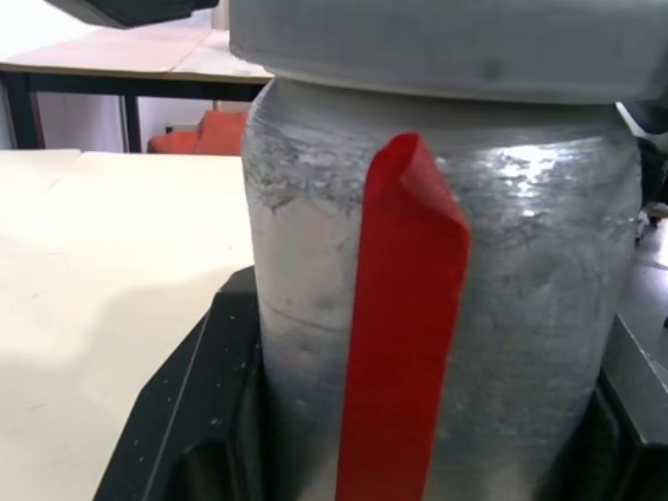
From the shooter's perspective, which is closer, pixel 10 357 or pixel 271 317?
pixel 271 317

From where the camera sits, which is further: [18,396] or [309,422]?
[18,396]

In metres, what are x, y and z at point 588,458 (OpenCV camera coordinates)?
(0.030, 0.025, 0.063)

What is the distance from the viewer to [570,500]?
6.7cm

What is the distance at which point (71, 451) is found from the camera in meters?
0.263

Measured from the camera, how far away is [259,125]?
0.207 ft

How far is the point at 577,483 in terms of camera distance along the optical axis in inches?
2.57

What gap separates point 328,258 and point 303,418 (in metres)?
0.020

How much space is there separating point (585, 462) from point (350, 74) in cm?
5.2

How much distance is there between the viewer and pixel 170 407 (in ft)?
0.201

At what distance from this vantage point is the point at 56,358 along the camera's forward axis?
0.324 meters

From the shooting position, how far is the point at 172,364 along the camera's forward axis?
67 millimetres

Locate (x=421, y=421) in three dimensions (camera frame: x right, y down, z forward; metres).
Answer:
(0.009, 0.018, 0.058)

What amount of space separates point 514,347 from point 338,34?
3.8 centimetres

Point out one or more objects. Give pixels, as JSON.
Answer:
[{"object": "jar", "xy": [433, 325]}]

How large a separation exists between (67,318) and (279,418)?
0.338 metres

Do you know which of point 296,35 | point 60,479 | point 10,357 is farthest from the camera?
point 10,357

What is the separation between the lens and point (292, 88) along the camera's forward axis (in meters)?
0.062
